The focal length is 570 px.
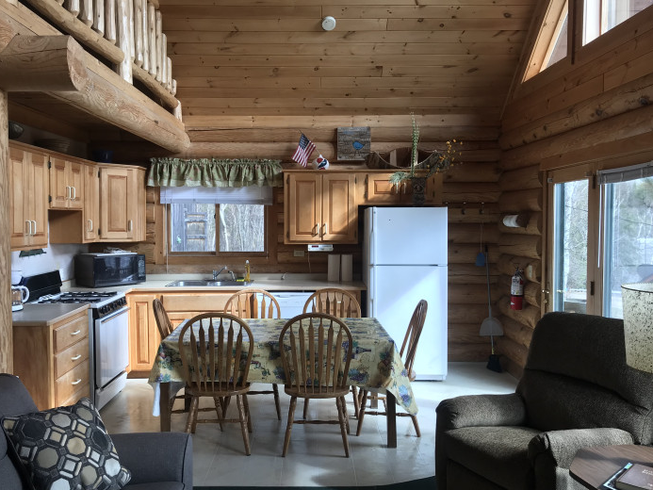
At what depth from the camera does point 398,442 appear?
4.00 meters

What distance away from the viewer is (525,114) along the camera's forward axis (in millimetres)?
5453

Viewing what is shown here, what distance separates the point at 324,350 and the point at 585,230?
228 cm

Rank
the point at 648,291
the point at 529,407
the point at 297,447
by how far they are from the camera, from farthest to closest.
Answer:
the point at 297,447 > the point at 529,407 > the point at 648,291

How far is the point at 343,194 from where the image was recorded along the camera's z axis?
5.86 metres

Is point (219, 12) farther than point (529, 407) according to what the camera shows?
Yes

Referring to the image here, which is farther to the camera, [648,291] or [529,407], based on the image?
[529,407]

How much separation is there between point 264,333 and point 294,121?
9.59ft

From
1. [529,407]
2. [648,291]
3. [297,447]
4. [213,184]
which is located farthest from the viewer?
[213,184]

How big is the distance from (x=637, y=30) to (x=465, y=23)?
1.87 m

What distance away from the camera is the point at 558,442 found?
7.86ft

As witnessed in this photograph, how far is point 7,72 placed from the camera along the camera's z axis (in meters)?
2.67

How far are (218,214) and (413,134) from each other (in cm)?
229

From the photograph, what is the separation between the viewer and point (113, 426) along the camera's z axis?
14.1 ft

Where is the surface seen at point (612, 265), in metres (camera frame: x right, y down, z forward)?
(2.02, 0.14, 4.06)

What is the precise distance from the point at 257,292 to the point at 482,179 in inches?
111

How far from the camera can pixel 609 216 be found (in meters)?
4.10

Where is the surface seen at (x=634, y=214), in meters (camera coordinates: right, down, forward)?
(2.03, -0.20, 3.80)

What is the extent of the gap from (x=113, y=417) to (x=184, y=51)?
3.39m

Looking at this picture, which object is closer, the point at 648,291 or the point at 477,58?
the point at 648,291

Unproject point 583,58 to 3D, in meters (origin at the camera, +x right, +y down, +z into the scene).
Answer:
(1.95, -1.42, 4.38)

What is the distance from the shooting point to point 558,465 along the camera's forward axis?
235cm

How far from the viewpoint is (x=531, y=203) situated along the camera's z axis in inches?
209
